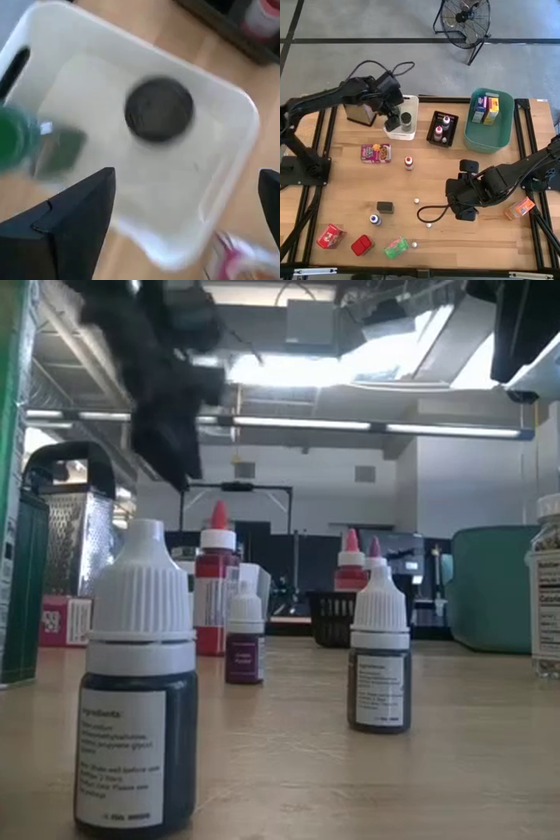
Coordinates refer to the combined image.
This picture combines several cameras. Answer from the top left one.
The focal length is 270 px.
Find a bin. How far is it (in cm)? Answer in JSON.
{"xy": [242, 113], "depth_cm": 21.3}
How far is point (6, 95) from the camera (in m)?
0.22
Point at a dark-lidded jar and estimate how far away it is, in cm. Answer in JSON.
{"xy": [159, 110], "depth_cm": 16.5}
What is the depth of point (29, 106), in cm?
25.5
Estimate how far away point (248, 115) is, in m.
0.20
